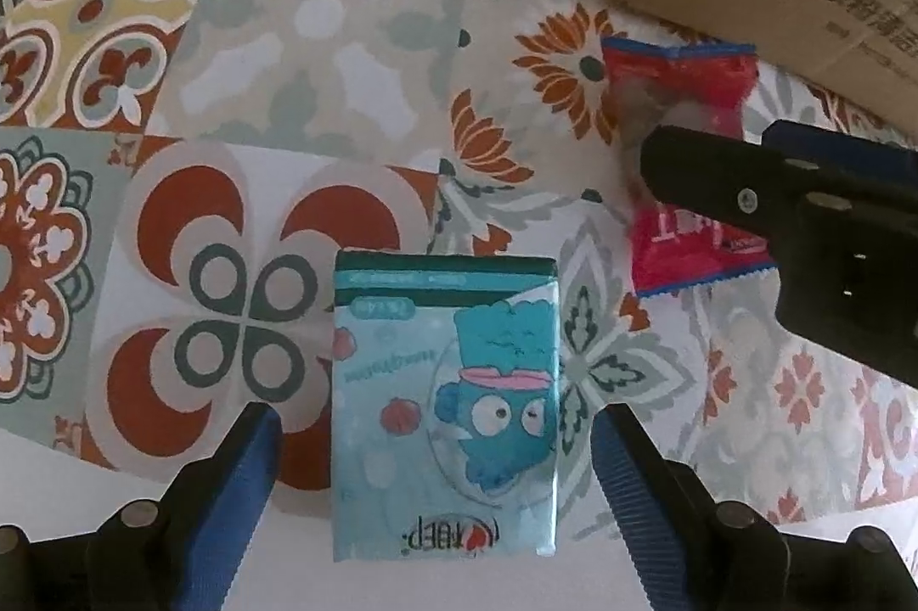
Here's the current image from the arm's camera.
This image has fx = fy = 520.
Operator: One person says the red snack packet located at (699, 88) is left of the teal tissue pack in the camera view; another says right. Which word did the mistaken person use: right or left?
Robot: Left.
Operator: Imagine showing someone this image flipped left-to-right; which object would they see farther left, the red snack packet located at (699, 88) or the teal tissue pack?
Robot: The red snack packet.
